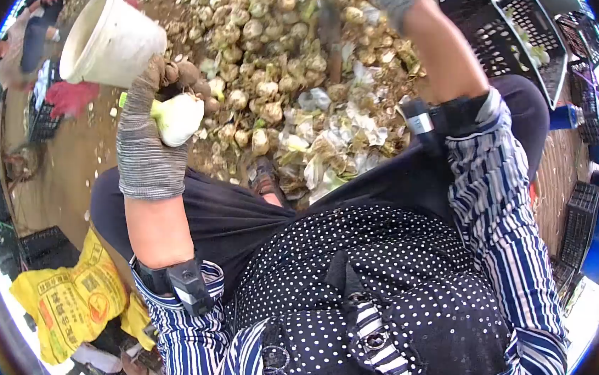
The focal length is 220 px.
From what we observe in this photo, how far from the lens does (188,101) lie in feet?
0.513

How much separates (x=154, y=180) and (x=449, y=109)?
0.949 feet

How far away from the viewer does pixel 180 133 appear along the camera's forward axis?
0.516 ft

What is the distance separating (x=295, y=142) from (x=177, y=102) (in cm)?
36.0

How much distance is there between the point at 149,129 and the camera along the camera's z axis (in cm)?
14.5

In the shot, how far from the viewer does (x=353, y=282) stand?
0.187 metres

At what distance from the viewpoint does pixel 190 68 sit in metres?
0.152

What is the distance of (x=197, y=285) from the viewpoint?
0.173 meters

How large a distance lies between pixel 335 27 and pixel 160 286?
588 mm

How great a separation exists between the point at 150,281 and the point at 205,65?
615 millimetres

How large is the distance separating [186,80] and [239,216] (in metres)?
0.192

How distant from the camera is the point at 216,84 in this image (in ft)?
1.708

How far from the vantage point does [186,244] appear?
0.708 feet

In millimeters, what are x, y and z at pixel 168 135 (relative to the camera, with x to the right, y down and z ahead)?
(-110, -43, 155)

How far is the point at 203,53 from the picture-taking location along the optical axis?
54.2cm

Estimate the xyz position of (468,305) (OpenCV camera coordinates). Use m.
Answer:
(0.122, 0.088, 0.105)

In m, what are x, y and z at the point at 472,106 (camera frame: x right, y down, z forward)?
(0.160, -0.073, 0.143)
